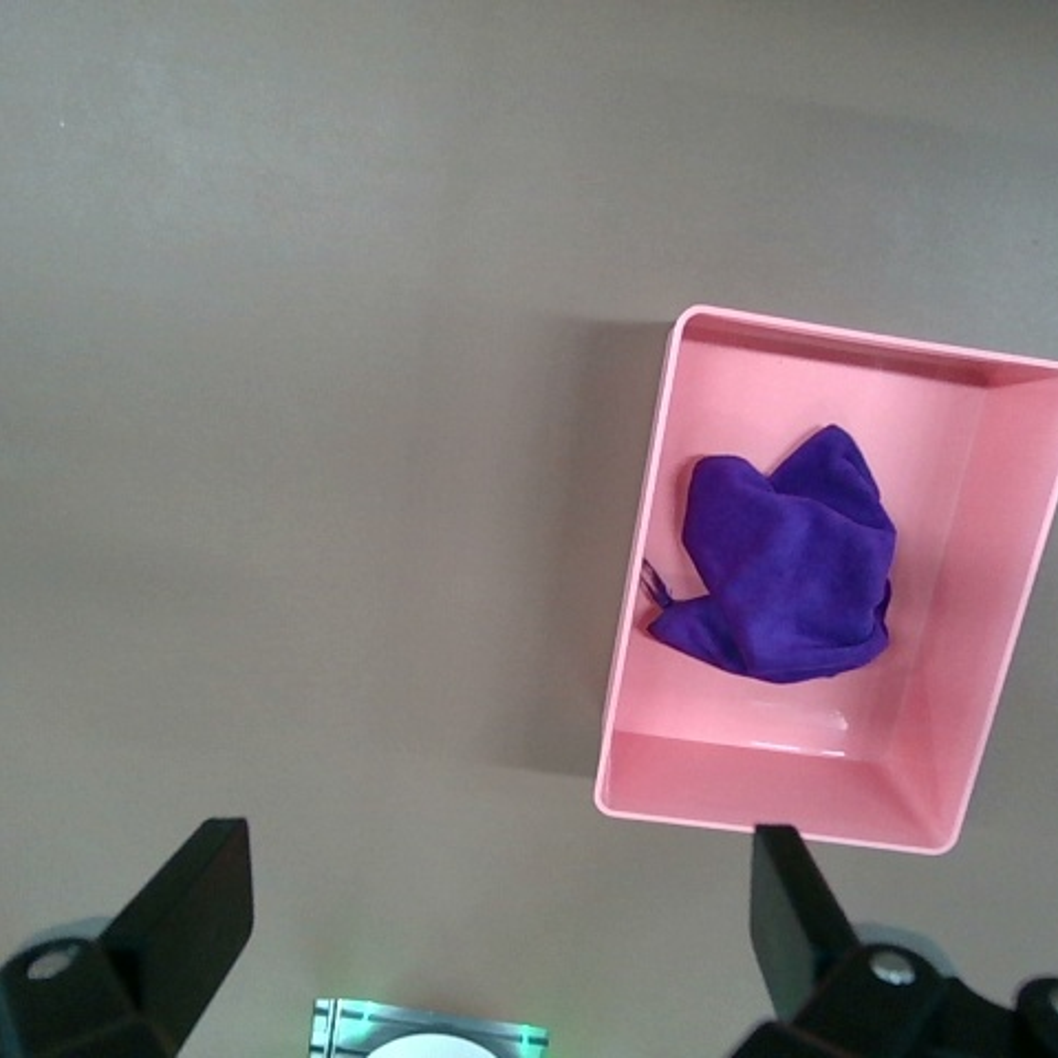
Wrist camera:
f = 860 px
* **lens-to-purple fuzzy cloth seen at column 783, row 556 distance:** 559 mm
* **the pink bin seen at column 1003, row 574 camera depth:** 542 mm
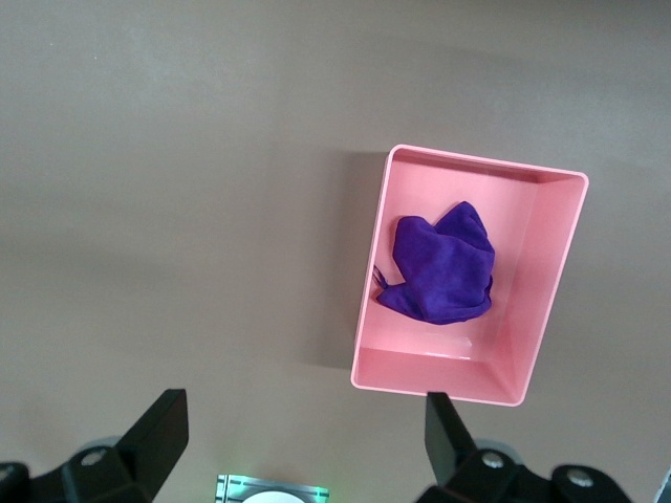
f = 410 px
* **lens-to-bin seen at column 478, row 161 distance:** 500 mm
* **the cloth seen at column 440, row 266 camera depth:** 558 mm
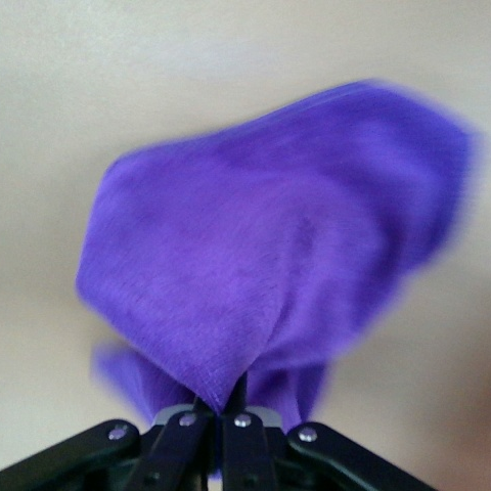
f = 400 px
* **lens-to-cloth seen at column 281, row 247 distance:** 192 mm
